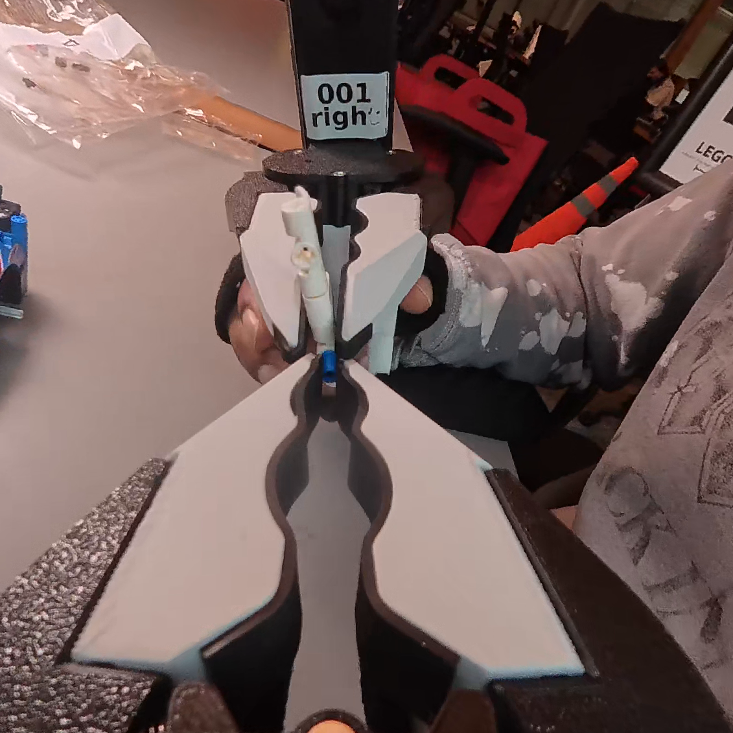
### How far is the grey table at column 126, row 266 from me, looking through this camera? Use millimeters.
367

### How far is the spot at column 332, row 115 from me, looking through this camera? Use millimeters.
255

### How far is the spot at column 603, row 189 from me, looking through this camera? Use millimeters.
2469

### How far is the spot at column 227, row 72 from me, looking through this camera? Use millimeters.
794

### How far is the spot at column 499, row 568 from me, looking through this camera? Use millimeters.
75

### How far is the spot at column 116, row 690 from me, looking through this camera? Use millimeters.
55

